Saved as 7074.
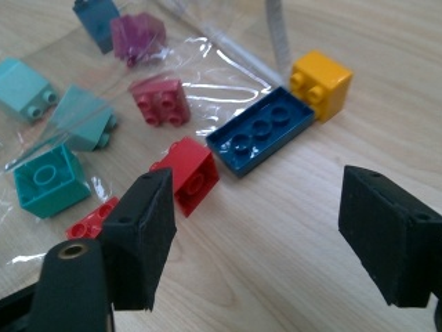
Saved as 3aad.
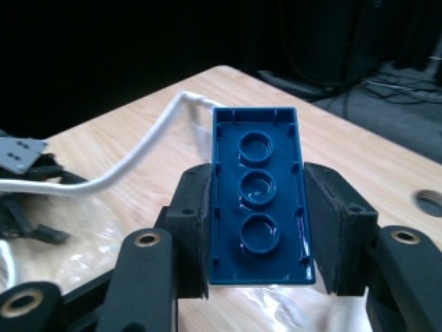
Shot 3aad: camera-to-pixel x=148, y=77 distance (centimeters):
137.6
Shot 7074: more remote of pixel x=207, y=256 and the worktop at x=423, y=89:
worktop at x=423, y=89
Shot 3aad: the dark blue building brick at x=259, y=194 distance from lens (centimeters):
10.1
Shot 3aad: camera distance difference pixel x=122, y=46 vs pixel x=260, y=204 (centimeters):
112.8
